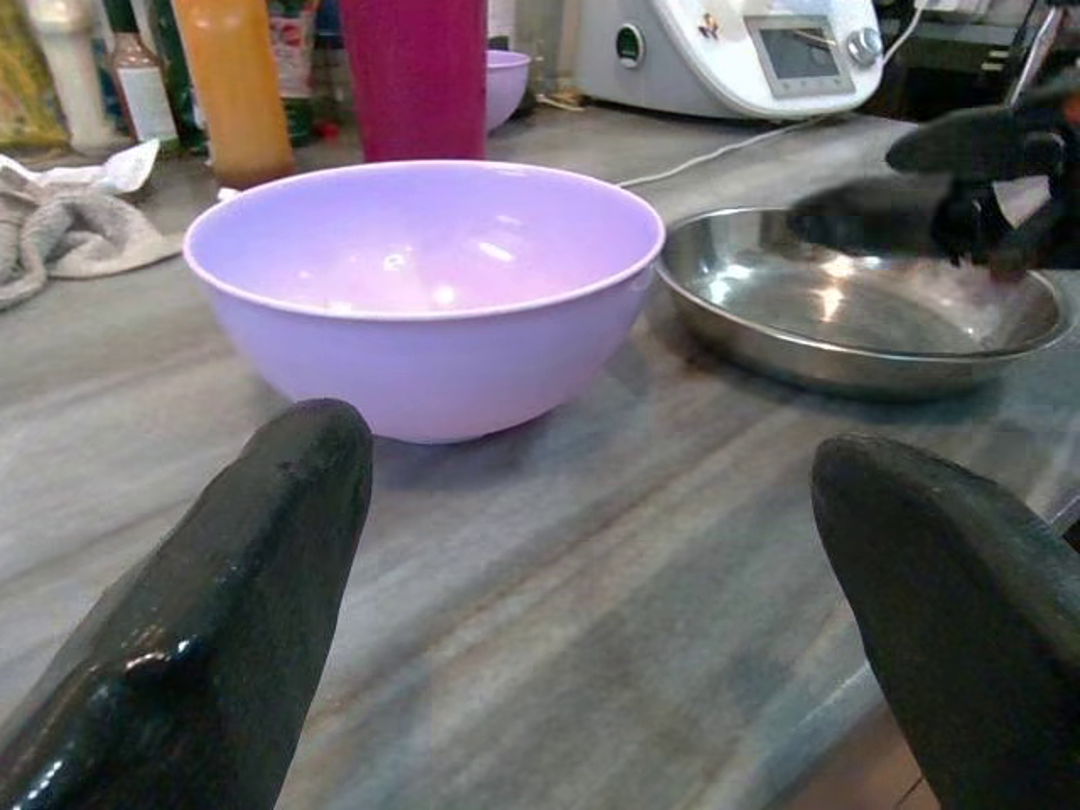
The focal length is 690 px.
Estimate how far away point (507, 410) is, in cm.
19.2
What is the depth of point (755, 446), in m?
0.224
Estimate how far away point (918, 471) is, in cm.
7.9
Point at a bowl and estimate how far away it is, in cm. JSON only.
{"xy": [448, 296], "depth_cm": 27.4}
